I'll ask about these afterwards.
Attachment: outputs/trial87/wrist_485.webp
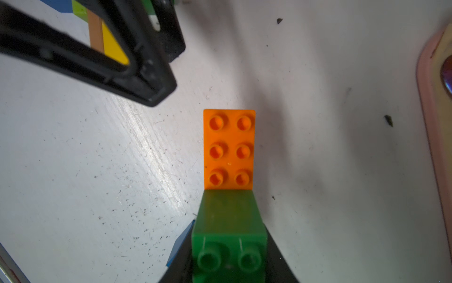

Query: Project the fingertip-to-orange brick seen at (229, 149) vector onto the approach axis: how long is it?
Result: 0.7in.
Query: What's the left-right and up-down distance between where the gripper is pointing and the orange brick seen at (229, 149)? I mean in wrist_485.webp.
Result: Right 0.0in, then up 1.7in.
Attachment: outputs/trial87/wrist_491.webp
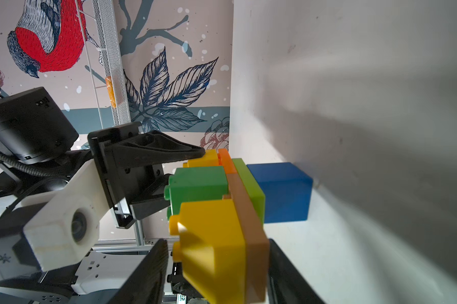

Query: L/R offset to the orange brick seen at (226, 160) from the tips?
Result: Right 0.4in.
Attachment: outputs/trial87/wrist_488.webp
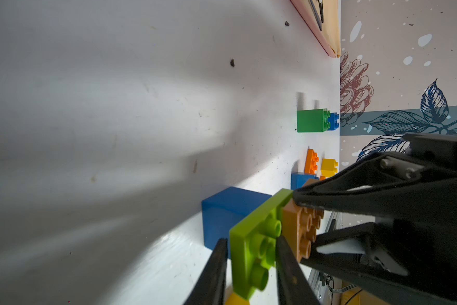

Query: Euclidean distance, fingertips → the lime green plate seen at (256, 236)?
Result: 0.5in.
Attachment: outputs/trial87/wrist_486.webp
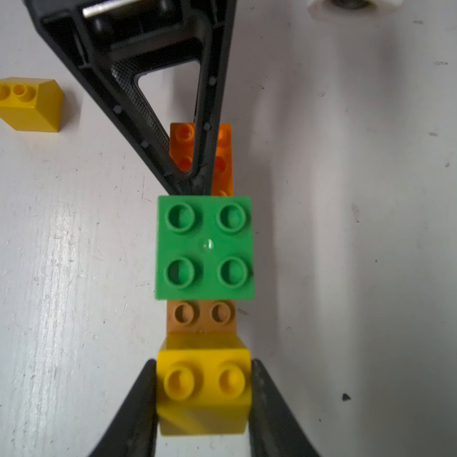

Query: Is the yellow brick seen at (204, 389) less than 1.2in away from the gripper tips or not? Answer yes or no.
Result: Yes.
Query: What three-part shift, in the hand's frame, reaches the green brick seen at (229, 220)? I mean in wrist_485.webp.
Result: Right 0.0in, then up 1.0in, then back 0.6in.
